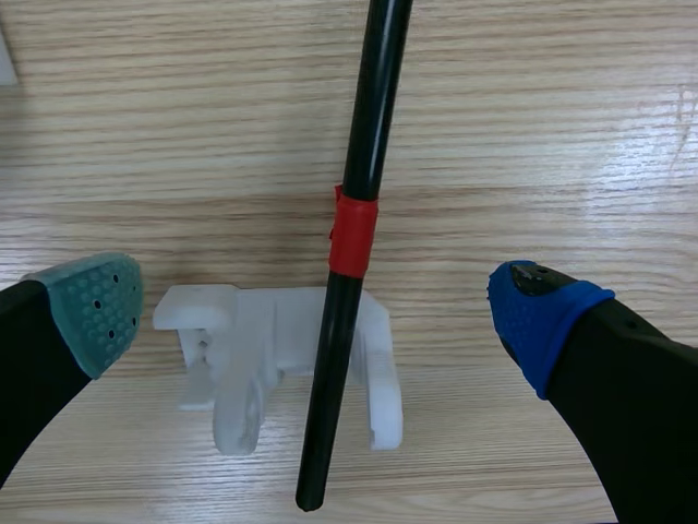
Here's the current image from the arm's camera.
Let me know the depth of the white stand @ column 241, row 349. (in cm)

15.0 cm

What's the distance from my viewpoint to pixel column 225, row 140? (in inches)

5.9 in

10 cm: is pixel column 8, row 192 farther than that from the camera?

yes

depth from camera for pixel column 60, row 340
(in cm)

9.0 cm

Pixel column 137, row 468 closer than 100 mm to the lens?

no

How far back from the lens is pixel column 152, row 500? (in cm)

23.3 cm

